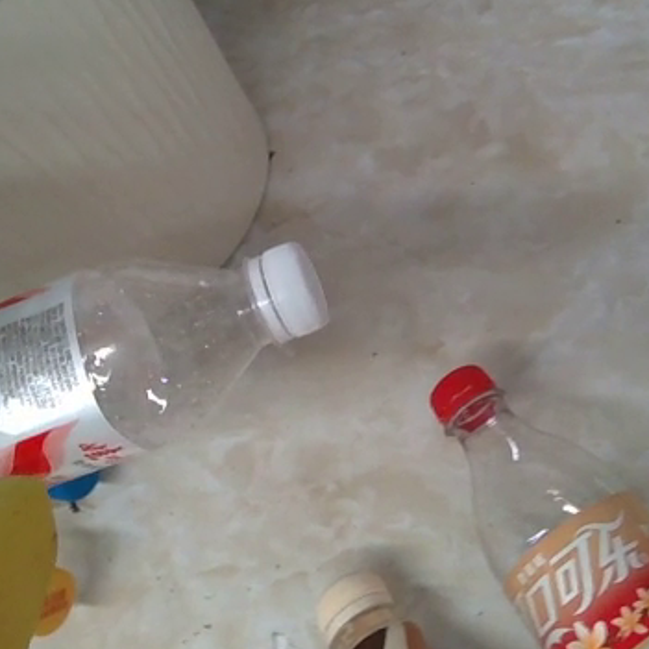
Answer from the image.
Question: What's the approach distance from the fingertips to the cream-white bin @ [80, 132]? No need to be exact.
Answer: Something like 258 mm.

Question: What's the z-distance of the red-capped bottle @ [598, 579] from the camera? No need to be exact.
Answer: That's 243 mm.

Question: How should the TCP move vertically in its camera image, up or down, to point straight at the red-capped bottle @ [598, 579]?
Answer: Go down to aim at the red-capped bottle @ [598, 579].

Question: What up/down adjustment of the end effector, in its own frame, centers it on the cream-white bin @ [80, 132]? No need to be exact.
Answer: The up/down move of the end effector in its own frame that lines it up with the cream-white bin @ [80, 132] is 31 mm down.

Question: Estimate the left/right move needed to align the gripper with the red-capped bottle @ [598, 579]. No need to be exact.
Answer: Probably 76 mm to the right.

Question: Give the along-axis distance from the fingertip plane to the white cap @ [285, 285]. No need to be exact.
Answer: 139 mm forward.

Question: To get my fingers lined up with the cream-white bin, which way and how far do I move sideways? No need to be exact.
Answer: 135 mm to the left, roughly.

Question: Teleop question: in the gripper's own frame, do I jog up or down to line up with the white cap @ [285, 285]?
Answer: In the tool frame, pointing straight at the white cap @ [285, 285] requires the gripper to move down.

